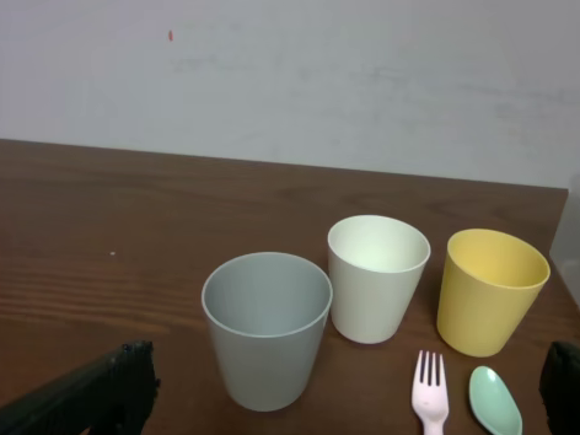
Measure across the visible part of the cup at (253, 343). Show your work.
Real span ≈ 9.9 cm
Edge pixels: (237, 402), (278, 254)
Span in the image = sqrt((278 - 237)^2 + (402 - 254)^2) = 154 px
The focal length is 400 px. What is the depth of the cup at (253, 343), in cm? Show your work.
Depth = focal length * real span / span in the image = 400 * 9.9 / 154 = 25.7 cm
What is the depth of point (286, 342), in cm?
21.7
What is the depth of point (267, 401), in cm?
25.4
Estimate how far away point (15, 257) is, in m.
0.364
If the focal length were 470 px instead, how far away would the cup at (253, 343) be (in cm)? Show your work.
Depth = focal length * real span / span in the image = 470 * 9.9 / 154 = 30.2 cm
